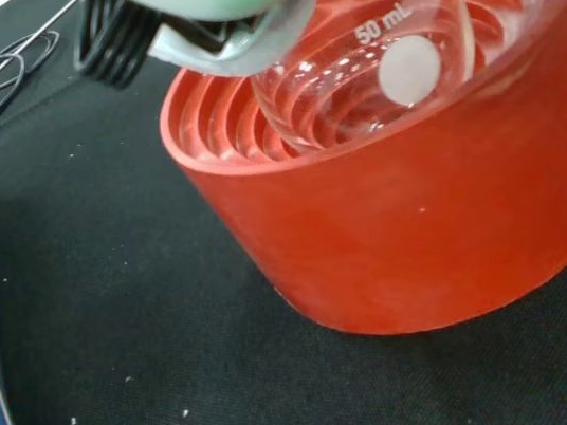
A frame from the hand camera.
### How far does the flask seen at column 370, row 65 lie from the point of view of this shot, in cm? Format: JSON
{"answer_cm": 13.4}

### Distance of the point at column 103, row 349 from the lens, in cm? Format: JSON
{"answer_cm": 17.8}

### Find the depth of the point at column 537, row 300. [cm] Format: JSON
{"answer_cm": 12.9}

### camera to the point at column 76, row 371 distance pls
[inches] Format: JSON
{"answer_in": 6.9}

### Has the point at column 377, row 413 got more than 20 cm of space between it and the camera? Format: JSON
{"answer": false}

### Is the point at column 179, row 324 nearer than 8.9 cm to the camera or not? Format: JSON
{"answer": false}

